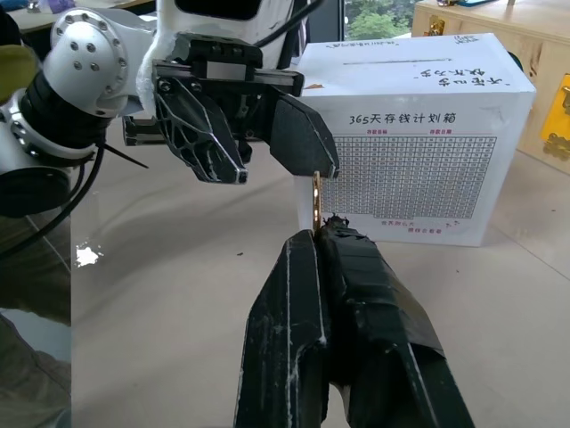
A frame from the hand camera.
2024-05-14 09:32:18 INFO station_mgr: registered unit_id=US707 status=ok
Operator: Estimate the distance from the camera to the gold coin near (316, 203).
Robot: Its depth is about 0.115 meters.
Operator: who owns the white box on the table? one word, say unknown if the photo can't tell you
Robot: Unknown
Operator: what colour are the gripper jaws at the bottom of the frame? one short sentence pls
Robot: The gripper jaws are black.
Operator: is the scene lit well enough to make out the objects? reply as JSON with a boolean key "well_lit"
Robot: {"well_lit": true}
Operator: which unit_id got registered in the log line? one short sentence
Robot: The registered unit_id is US707.
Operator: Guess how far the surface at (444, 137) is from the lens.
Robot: Depth: 0.242 meters.
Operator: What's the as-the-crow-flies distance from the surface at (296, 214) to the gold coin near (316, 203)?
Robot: Somewhere around 0.241 meters.
